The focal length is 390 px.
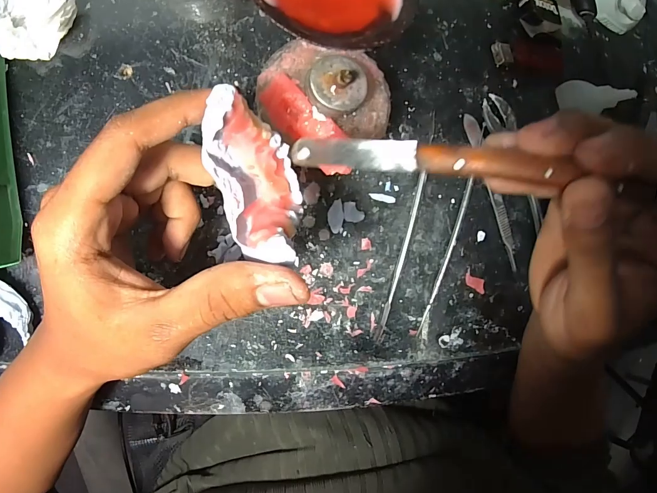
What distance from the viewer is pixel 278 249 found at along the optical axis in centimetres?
13.2

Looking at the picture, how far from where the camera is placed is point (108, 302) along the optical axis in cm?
12.8

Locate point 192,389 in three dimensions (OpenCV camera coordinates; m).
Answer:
(-0.094, 0.104, 0.251)

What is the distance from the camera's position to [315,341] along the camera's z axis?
0.263m

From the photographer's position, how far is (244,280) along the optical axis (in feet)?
0.413

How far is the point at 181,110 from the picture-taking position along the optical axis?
5.14 inches

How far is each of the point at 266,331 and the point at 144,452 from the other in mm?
251

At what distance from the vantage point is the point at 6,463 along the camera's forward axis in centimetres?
15.7

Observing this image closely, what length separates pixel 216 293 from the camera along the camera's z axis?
12.8 cm

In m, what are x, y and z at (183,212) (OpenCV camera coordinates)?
(-0.070, -0.017, 0.177)

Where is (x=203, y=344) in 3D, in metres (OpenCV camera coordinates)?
(-0.083, 0.067, 0.247)

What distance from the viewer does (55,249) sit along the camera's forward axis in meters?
0.112

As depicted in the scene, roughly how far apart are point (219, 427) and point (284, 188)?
24.3 centimetres

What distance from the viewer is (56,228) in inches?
4.40

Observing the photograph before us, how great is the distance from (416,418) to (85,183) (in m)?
0.315

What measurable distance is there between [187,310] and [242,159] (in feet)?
0.212
